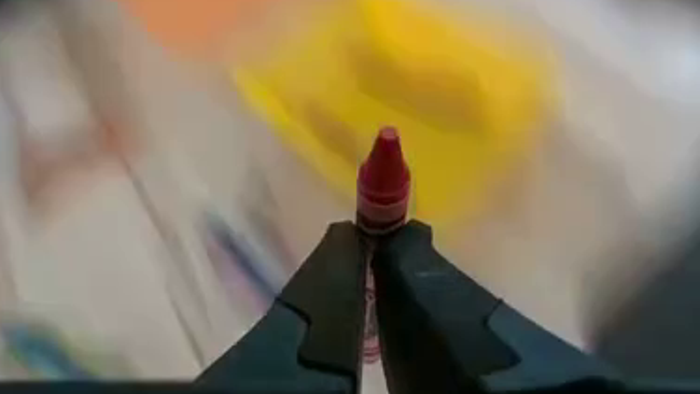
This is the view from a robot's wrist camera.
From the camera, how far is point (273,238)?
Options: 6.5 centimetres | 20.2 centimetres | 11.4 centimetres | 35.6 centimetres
35.6 centimetres
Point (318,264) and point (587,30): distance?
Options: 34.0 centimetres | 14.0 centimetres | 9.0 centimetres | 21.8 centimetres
34.0 centimetres
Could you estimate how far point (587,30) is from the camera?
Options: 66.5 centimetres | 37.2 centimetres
37.2 centimetres
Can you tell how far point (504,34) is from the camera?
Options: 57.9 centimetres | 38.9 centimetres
38.9 centimetres
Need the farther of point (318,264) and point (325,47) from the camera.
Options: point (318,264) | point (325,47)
point (325,47)
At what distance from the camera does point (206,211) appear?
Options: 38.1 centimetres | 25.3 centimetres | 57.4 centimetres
38.1 centimetres
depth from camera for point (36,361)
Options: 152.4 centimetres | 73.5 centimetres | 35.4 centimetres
35.4 centimetres
